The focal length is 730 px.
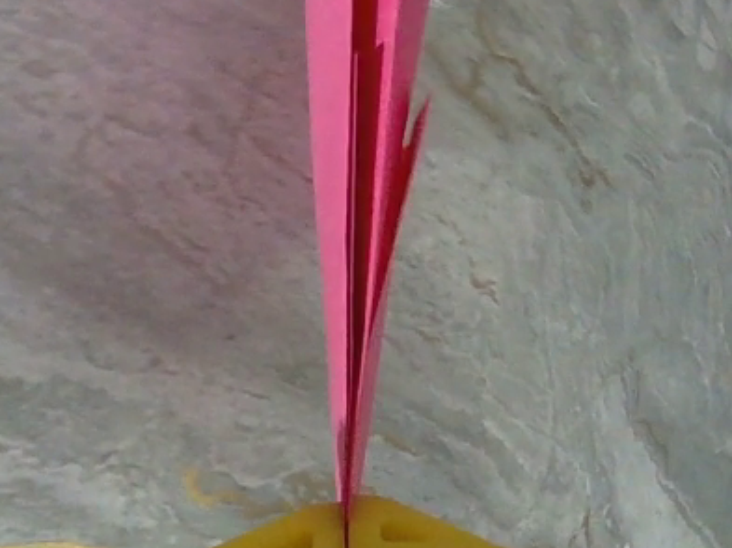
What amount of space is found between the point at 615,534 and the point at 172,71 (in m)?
0.20

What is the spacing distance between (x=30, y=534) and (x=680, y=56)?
0.22m

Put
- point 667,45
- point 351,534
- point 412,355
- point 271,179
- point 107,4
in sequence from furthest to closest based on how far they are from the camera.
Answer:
point 667,45 > point 412,355 > point 271,179 > point 107,4 > point 351,534

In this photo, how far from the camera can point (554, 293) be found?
21.1cm

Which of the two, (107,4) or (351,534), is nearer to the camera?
(351,534)

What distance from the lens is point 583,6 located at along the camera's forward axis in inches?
8.10

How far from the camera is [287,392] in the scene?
0.540 ft

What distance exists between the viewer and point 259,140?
154 millimetres

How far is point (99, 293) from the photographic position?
5.46 inches

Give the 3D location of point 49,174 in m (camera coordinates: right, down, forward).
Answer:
(-0.058, -0.018, 0.131)

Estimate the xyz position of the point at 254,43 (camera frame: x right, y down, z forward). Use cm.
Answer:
(-2.4, -4.8, 15.1)

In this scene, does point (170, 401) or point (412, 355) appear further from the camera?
point (412, 355)

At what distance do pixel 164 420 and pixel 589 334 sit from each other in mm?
131

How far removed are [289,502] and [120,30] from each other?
10.8cm

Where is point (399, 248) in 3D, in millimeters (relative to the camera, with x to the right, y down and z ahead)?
(8, -6, 178)

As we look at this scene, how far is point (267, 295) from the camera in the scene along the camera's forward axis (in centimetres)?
15.9

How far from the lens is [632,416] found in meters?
0.24

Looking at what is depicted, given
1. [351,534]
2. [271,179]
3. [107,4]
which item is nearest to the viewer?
[351,534]

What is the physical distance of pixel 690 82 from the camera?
0.24m

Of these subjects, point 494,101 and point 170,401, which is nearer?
point 170,401

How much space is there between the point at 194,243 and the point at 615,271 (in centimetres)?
13.5

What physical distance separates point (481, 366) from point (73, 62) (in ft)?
0.41

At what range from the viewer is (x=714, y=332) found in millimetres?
259
